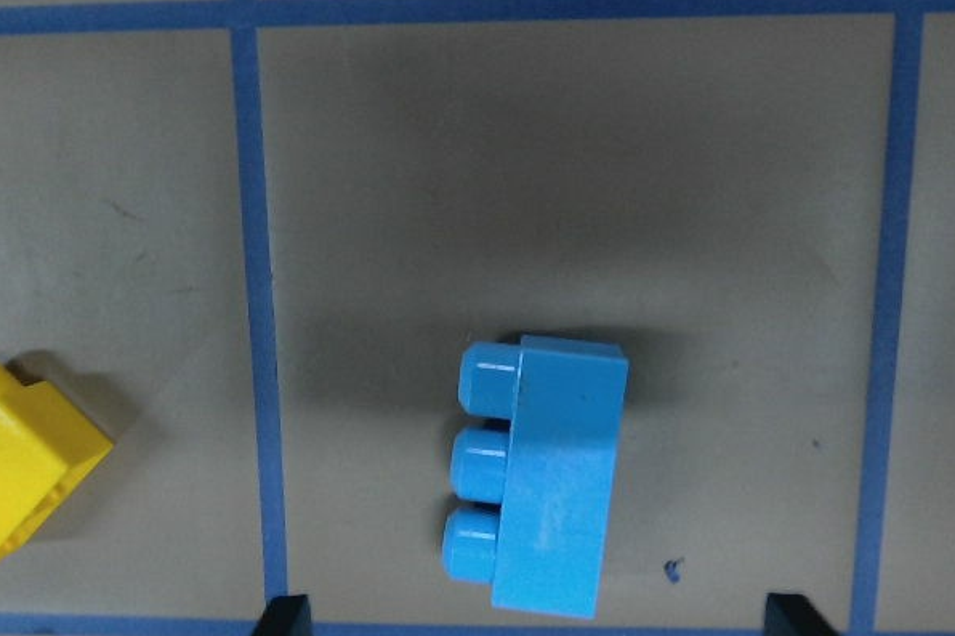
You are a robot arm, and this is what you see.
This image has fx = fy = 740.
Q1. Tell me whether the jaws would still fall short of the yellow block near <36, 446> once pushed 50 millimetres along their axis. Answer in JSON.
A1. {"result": true}

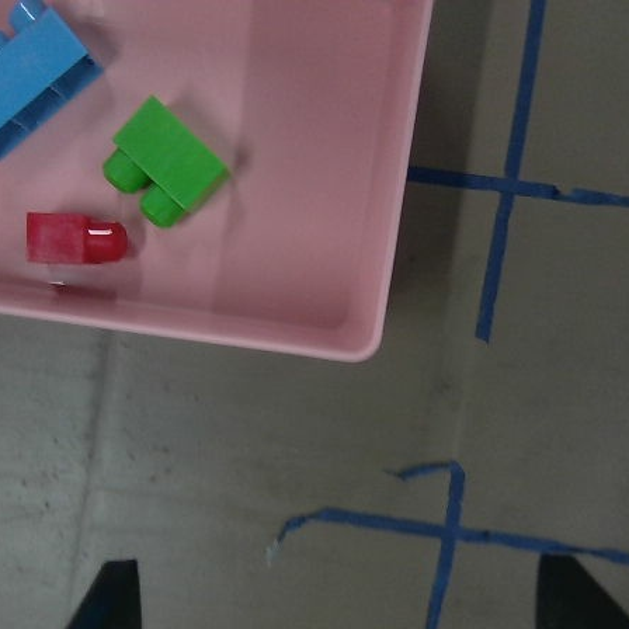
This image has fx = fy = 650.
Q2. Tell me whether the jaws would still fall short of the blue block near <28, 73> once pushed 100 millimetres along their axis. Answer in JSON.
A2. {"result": true}

